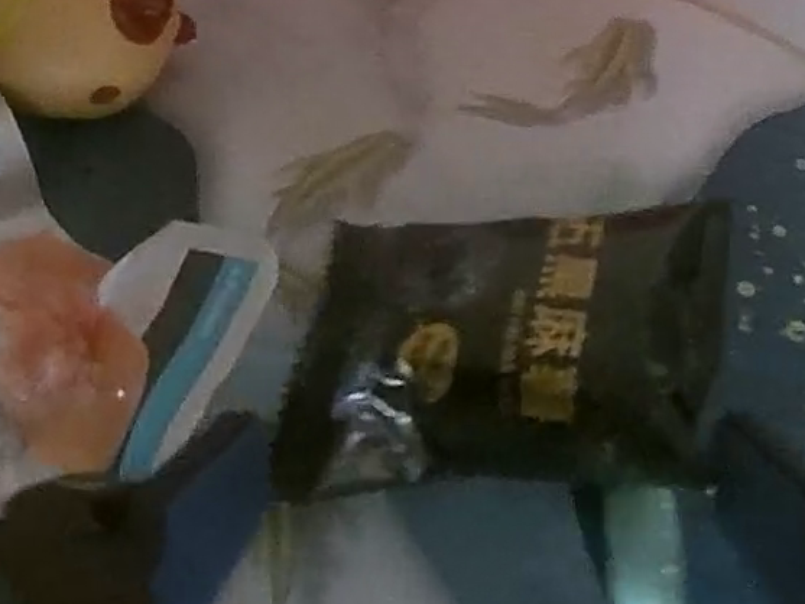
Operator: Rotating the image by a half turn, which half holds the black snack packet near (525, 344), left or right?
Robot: left
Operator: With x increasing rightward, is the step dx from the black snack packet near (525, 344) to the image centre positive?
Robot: no
